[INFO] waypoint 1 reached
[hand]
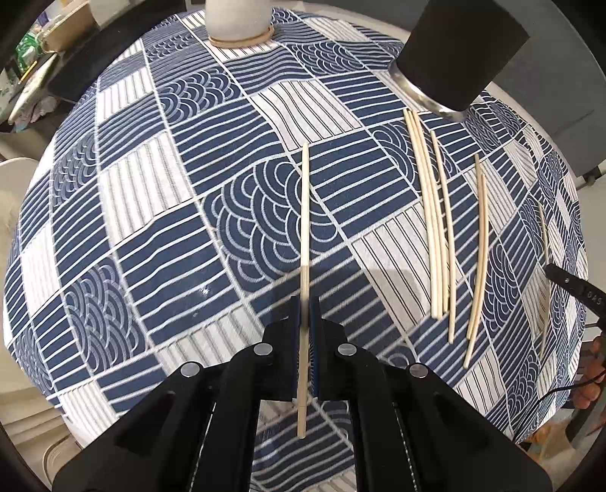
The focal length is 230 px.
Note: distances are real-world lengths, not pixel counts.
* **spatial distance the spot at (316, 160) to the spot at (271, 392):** 15.3 centimeters
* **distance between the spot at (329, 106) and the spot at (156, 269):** 19.3 centimeters
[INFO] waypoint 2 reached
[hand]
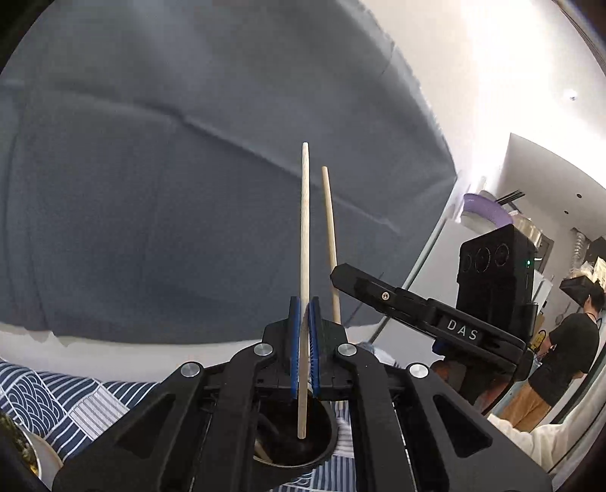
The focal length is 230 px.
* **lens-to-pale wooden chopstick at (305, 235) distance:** 14.5 centimeters
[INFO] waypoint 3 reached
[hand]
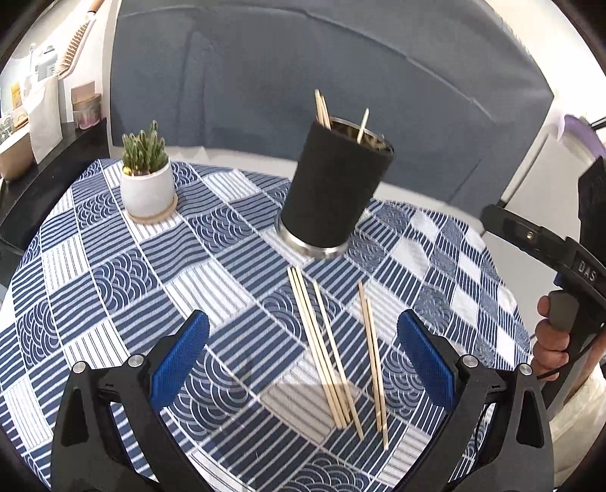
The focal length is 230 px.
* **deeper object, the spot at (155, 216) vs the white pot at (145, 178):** The spot at (155, 216)
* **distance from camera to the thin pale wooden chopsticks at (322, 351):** 22.3 centimeters
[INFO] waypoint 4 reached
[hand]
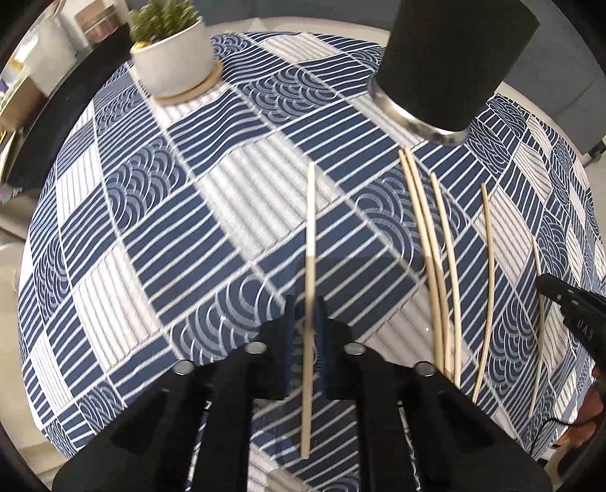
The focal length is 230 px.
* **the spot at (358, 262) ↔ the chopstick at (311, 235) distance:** 3.3 centimeters
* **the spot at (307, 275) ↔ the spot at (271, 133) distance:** 10.9 centimeters
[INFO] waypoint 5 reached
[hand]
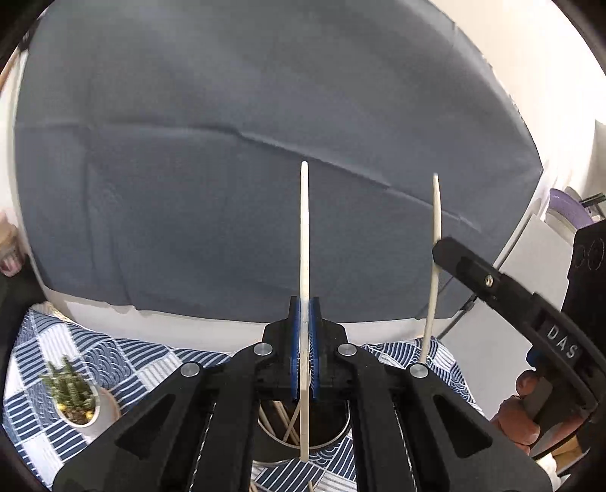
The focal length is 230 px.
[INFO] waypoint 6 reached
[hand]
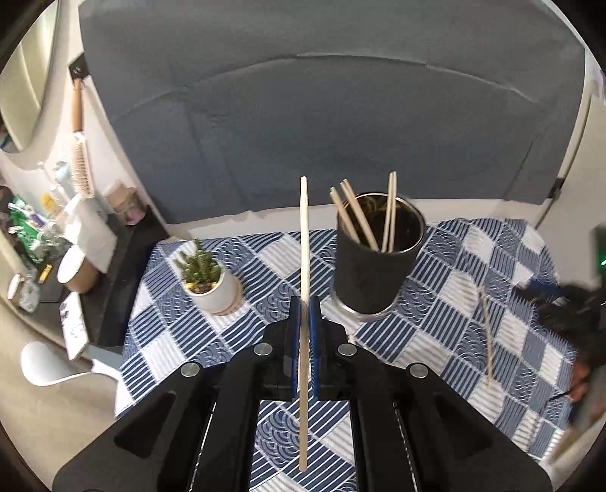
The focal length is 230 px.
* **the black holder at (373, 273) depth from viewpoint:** 24.7 centimeters
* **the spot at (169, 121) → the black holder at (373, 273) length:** 41.1 centimeters
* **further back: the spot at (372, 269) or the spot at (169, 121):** The spot at (169, 121)
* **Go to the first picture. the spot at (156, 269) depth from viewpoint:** 13.5 centimeters
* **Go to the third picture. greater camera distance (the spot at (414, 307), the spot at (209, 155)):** The spot at (209, 155)
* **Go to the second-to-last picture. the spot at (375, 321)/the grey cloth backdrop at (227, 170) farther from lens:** The spot at (375, 321)
